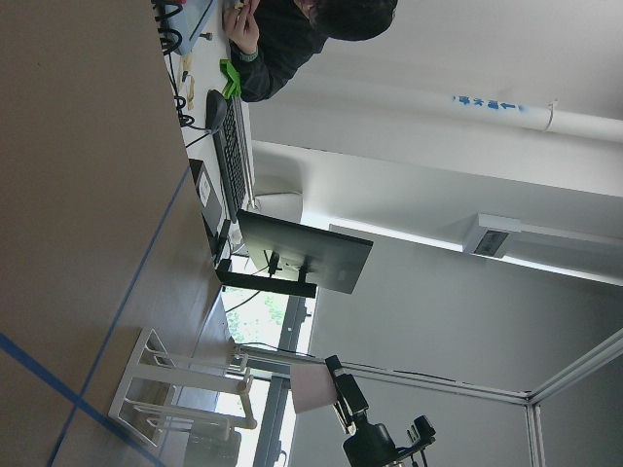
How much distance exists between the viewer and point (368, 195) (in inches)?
102.79

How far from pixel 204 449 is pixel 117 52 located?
0.58 meters

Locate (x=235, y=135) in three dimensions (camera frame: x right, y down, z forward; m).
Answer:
(-0.229, -0.299, 1.348)

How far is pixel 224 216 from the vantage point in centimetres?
139.7

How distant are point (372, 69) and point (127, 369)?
7.945ft

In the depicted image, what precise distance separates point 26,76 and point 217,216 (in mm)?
765

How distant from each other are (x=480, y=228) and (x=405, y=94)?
2.773ft

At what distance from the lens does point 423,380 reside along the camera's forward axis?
134.1 cm

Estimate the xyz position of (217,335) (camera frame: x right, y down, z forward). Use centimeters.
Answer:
(-24.3, 25.5, 116.5)

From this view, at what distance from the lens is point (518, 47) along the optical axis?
2448 mm

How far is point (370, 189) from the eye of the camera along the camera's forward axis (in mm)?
2558

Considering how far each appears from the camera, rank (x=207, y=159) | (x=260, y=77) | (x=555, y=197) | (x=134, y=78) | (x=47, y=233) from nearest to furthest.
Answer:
(x=47, y=233), (x=134, y=78), (x=207, y=159), (x=260, y=77), (x=555, y=197)

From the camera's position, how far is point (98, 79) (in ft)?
1.52

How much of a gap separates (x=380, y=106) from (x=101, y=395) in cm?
221.7

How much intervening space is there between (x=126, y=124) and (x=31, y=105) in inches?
6.37

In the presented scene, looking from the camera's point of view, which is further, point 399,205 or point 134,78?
point 399,205

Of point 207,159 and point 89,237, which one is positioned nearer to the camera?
point 89,237

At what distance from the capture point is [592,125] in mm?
2346

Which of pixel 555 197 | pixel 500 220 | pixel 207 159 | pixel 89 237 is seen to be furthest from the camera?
pixel 500 220

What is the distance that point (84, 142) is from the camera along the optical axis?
0.46 metres

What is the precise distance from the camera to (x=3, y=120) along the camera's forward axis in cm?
34.7

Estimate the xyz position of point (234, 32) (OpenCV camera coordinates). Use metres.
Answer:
(-0.191, -0.501, 1.113)

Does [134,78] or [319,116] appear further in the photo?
[319,116]
